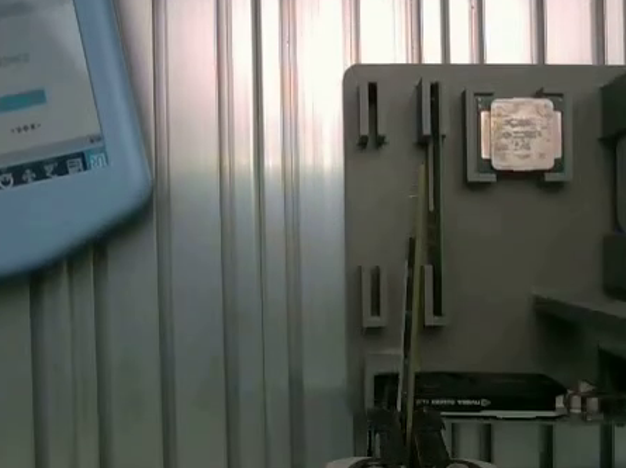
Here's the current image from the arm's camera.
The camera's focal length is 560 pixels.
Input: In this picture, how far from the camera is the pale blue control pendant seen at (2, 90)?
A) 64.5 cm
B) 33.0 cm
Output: B) 33.0 cm
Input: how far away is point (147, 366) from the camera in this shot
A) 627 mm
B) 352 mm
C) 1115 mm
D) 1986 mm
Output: B) 352 mm
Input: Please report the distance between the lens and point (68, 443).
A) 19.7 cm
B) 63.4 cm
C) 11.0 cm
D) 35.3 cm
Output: D) 35.3 cm
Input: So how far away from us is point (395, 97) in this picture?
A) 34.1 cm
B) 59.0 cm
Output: A) 34.1 cm
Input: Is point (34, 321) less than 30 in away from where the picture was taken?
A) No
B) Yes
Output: B) Yes
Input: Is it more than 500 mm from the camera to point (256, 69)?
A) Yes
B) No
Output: B) No
